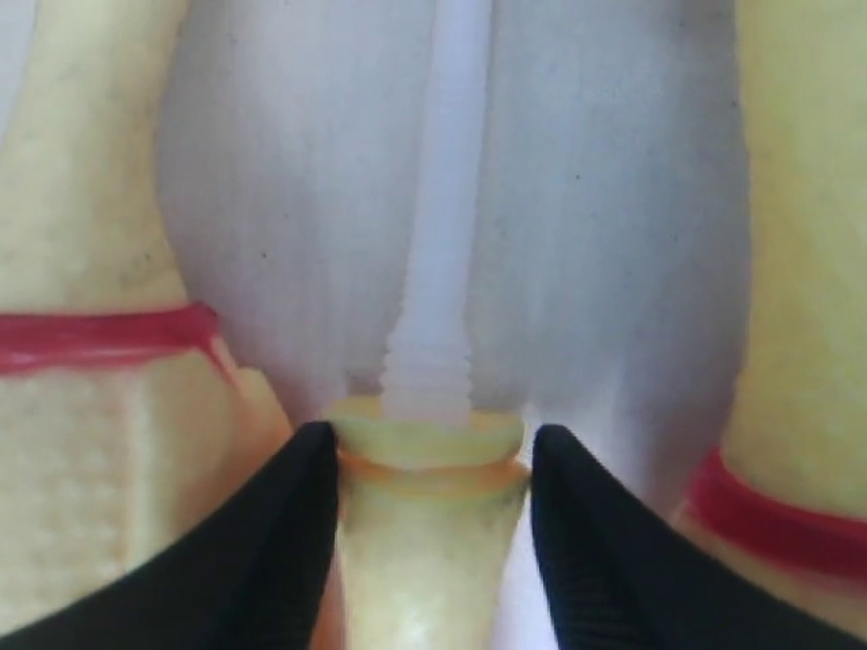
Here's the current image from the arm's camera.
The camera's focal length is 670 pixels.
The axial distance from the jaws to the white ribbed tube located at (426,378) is 1.3 cm.
